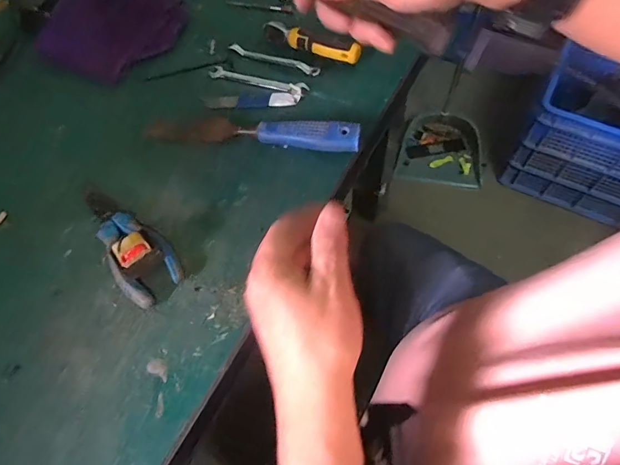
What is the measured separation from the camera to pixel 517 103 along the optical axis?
1234 mm

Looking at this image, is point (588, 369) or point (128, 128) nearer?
point (588, 369)

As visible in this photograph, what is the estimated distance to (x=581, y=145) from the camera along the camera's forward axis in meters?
1.06

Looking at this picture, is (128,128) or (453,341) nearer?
(453,341)

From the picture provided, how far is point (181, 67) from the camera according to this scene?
49.6 centimetres

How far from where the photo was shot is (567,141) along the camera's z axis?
3.538 ft

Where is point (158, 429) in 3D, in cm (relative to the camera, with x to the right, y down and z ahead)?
(-11.6, 15.0, 31.2)

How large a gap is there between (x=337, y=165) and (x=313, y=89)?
0.348ft

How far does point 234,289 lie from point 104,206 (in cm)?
15.7

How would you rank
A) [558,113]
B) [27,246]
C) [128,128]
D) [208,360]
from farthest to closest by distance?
[558,113] → [128,128] → [27,246] → [208,360]

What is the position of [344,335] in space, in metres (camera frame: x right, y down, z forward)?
(0.019, 0.056, 0.221)

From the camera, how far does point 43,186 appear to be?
41.4 centimetres

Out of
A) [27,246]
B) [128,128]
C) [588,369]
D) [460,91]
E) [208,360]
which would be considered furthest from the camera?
[460,91]

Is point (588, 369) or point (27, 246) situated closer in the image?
point (588, 369)

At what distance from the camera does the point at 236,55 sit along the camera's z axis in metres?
0.49

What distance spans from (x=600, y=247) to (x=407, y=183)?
109.1 centimetres

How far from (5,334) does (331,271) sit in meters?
0.31

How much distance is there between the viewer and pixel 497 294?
12.71 inches

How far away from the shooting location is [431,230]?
125.0 cm

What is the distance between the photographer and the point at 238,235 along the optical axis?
38.4 cm

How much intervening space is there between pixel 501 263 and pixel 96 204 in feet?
3.59

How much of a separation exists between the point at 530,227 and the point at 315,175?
1.04 metres

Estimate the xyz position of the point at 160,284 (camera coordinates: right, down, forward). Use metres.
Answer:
(-0.133, 0.046, 0.362)
